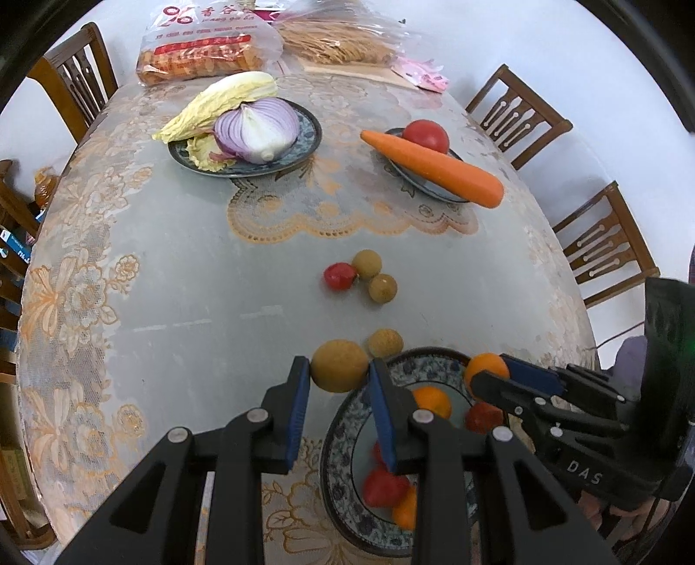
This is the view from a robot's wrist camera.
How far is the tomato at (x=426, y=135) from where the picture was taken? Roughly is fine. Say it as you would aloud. eleven inches
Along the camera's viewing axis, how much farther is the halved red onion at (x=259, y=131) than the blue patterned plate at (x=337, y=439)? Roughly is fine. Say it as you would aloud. two inches
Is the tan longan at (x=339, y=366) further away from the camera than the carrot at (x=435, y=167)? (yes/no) no
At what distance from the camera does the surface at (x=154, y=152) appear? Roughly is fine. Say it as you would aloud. nine inches
